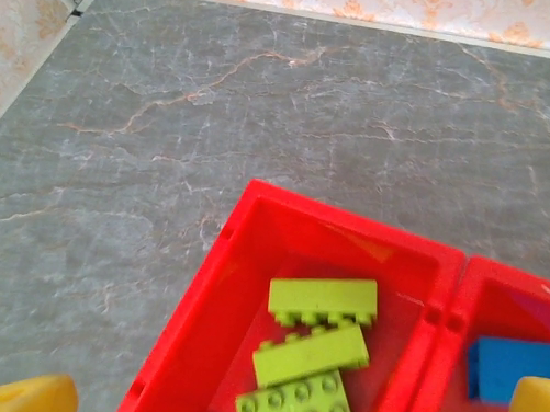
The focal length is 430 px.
the green brick located at (332, 348) depth along approach from the gripper tips	118 mm
approach-axis distance from the jaw tips to the lime green lego located at (303, 410)	104 mm
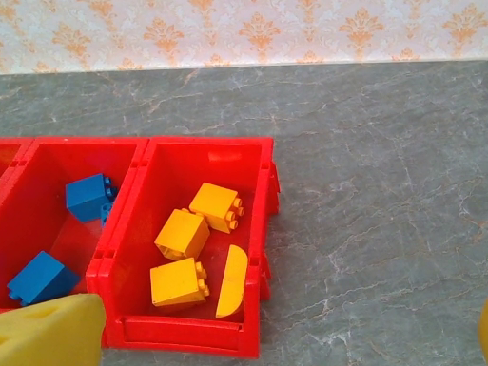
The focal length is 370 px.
the red tray located at (158, 174) depth along approach from the gripper tips	246 mm
approach-axis distance from the jaw tips to the blue brick located at (46, 279)	182 mm
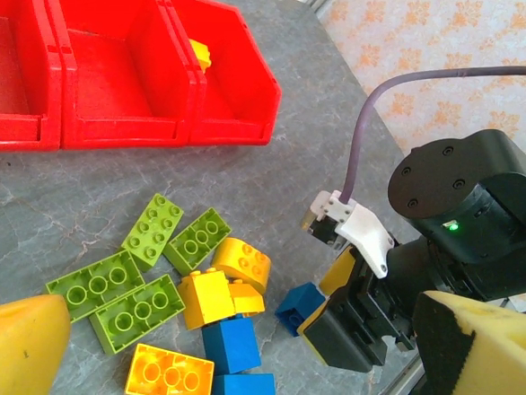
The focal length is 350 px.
the three-bin red tray located at (93, 22) depth along approach from the gripper tips	352 mm
approach-axis distance from the jaw tips to the green lego located at (126, 319)	119 mm
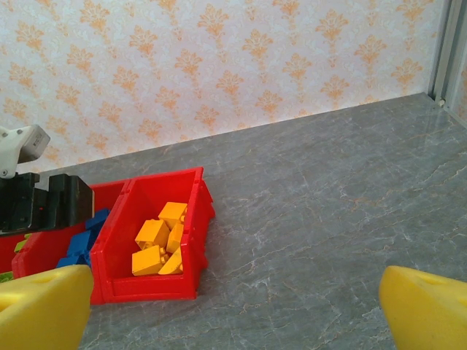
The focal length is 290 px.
the red tray located at (135, 200) depth along approach from the gripper tips	300 mm
